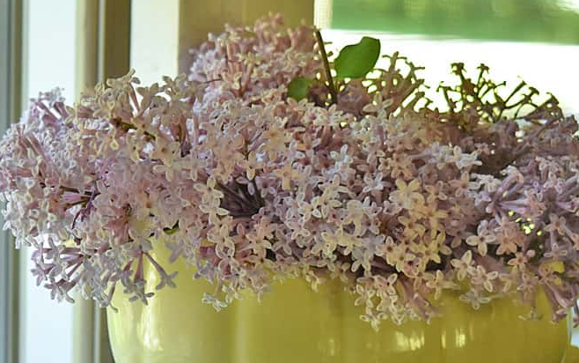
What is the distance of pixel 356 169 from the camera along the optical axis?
703mm

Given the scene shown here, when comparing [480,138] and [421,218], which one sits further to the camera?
[480,138]

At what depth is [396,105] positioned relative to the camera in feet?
2.56

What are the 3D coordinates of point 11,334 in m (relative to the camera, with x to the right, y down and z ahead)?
(-0.23, 0.13, 1.01)

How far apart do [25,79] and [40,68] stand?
0.08ft

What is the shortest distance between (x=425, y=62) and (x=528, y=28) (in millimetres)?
193

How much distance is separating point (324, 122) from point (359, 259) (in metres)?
0.08

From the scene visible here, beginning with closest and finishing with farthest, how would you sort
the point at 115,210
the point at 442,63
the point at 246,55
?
the point at 115,210 < the point at 246,55 < the point at 442,63

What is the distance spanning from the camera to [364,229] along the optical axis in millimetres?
671

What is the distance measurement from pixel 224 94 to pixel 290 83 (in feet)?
0.15

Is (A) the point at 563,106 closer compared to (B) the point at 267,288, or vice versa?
(B) the point at 267,288

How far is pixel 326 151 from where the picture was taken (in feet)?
2.36

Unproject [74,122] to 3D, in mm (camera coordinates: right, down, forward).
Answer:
(-122, -33, 694)

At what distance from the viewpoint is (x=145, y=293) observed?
27.5 inches

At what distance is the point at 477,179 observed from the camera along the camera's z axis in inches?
29.1

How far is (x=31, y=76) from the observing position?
98 centimetres

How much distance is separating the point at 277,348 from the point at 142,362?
93 mm

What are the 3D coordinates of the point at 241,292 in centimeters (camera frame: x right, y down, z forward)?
(-3, 6, 71)

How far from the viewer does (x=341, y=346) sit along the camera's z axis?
0.72 metres

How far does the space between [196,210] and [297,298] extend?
0.29ft

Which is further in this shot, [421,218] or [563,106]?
[563,106]

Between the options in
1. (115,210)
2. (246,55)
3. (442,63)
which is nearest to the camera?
(115,210)

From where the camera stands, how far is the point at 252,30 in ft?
2.69
